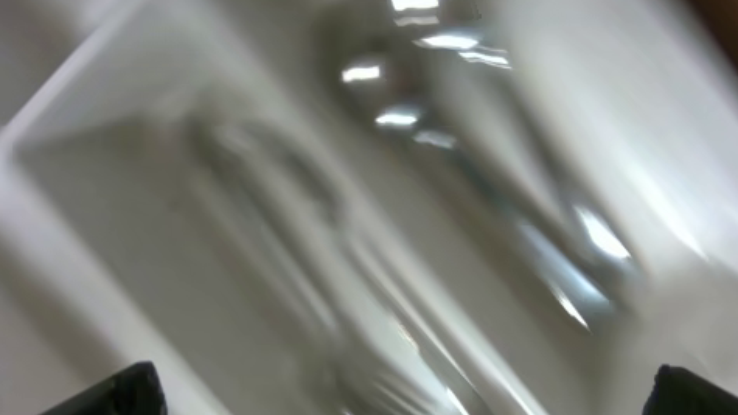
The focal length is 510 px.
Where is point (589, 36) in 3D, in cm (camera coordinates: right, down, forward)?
(7.7, -5.9, 16.9)

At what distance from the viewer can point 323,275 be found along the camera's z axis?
24.7cm

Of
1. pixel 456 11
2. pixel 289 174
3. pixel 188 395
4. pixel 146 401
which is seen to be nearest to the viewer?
pixel 146 401

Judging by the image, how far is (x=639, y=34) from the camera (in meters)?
0.163

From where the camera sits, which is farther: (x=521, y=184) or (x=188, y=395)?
(x=188, y=395)

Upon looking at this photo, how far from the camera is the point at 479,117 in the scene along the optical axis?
219 mm

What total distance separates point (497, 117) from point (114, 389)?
180mm

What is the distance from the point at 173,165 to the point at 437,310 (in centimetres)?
14.5

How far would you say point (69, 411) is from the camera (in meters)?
0.075

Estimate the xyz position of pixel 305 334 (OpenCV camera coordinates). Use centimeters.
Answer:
(-3.1, 6.3, 25.4)

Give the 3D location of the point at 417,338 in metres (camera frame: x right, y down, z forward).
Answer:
(0.024, 0.063, 0.244)

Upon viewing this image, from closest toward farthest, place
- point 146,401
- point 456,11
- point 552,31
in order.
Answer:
1. point 146,401
2. point 552,31
3. point 456,11

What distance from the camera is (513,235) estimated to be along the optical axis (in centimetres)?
22.5

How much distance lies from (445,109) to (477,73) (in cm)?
2.1

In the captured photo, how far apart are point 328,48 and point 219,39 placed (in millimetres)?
46

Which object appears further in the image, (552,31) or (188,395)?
(188,395)

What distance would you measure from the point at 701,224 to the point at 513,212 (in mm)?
78

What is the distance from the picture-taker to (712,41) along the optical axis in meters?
0.198

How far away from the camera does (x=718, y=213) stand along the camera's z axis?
18.1 centimetres

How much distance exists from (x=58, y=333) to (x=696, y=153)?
0.315 metres

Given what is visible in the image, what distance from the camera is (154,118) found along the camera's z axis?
0.811 ft

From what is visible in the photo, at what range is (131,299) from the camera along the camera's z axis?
0.239 m

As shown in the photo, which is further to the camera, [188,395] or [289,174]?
[188,395]
